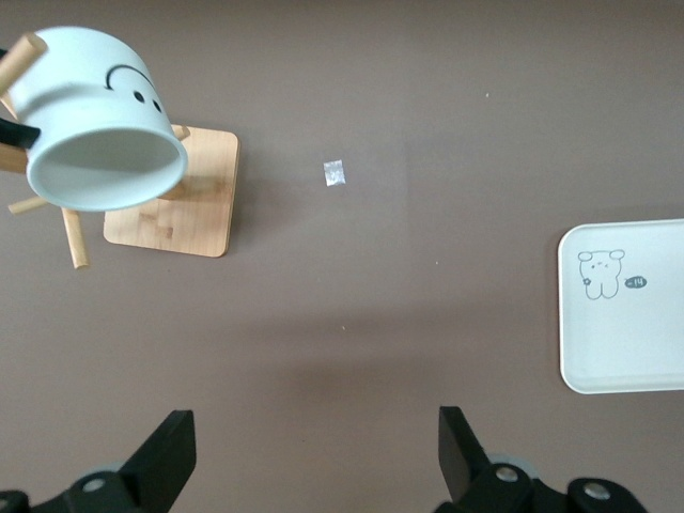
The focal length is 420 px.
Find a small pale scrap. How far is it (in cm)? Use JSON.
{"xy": [333, 170], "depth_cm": 53.0}
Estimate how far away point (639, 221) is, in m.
0.524
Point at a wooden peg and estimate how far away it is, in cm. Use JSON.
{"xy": [72, 221], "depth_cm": 30.3}
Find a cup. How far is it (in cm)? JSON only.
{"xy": [93, 128], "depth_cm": 23.5}
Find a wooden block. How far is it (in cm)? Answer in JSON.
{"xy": [188, 223], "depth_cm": 53.2}
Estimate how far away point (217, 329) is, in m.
0.546
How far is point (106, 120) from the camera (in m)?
0.240
